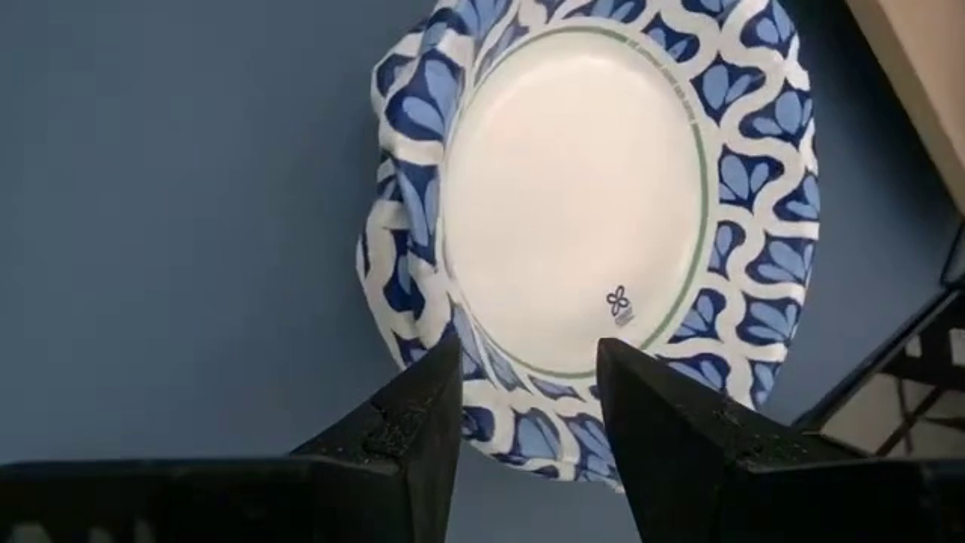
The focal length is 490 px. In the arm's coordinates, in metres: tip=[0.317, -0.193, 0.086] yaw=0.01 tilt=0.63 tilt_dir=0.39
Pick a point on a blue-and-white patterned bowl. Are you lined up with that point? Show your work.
Blue-and-white patterned bowl: at (718, 44)
Where the gripper would land, going straight down: (404, 311)
Error right in the image ≈ 0.102 m
Error up in the image ≈ 0.092 m
Image right, in the arm's axes = (cos(yaw), sin(yaw)) = (cos(0.01), sin(0.01)) = (1.000, 0.010)
Image up, in the arm's axes = (-sin(yaw), cos(yaw)) = (-0.010, 1.000)
Move = error right × image right + error up × image up = 0.102 × (1.000, 0.010) + 0.092 × (-0.010, 1.000) = (0.101, 0.093) m
Goal = tip + move = (0.317, -0.193) + (0.101, 0.093) = (0.418, -0.100) m
Length of the move = √(0.101² + 0.093²) = 0.137 m
Lined up (within 0.02 m)? 0.137 ≥ 0.02, so no
